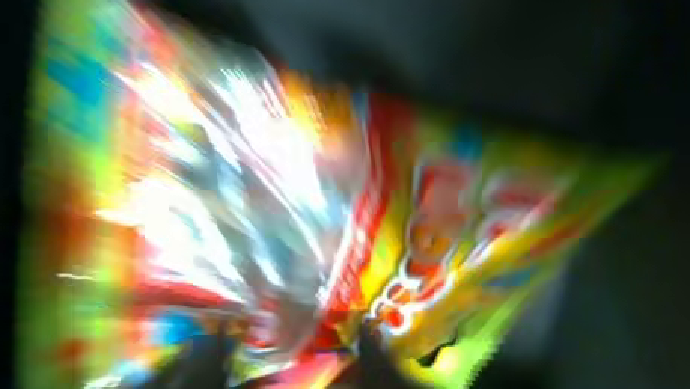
**If the hand keeps moving straight where it points, how far until the fingertips are level with the bright packet at [305, 202] in centimetres? Leave out the unit.**
6.0

**Left/right offset of the bright packet at [305, 202] with respect to the end effector in centimetres? Leave out the unit. Positive means right.**
0.6

